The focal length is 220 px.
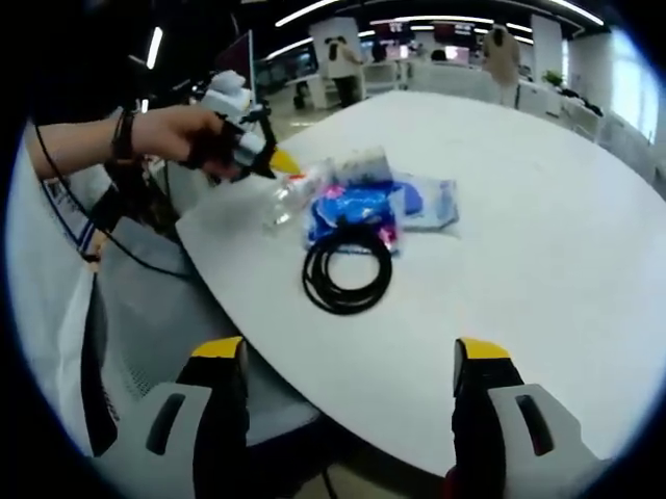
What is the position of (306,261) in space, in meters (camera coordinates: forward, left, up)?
(0.268, 0.044, -0.021)

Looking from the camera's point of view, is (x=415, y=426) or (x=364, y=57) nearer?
(x=415, y=426)

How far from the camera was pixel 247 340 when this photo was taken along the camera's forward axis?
225 mm

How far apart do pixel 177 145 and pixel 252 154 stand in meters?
0.105

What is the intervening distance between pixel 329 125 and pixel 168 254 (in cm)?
60.5

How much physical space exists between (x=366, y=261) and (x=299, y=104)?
4.739 meters

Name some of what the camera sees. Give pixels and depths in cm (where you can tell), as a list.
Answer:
- blue packet (359, 214): 29.4 cm
- grey chair (156, 303)
- cup (366, 166): 30.0 cm
- bottle (298, 192): 32.8 cm
- coiled black cable (347, 276)

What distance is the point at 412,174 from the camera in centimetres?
36.6

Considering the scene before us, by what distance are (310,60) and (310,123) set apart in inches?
73.73

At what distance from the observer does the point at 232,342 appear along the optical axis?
0.300ft

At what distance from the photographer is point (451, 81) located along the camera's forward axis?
784mm

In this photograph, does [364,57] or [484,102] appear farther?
[364,57]

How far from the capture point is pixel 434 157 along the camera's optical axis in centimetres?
39.4

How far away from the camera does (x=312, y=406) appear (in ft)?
0.535

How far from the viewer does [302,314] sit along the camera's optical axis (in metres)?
0.231

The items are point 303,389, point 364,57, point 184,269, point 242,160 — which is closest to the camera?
point 303,389

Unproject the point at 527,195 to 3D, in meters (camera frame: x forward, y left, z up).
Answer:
(0.274, -0.319, 0.083)

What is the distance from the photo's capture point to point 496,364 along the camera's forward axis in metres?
0.066
